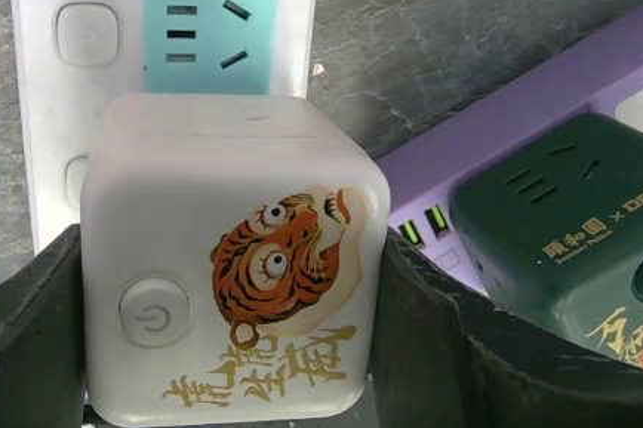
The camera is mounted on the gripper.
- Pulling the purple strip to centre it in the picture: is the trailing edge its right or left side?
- Right
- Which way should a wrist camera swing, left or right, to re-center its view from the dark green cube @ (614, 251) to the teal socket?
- Left
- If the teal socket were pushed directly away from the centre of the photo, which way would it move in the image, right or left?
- Left
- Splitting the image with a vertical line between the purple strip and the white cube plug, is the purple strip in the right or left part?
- Right
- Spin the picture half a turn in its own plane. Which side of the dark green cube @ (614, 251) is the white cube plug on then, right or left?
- Right
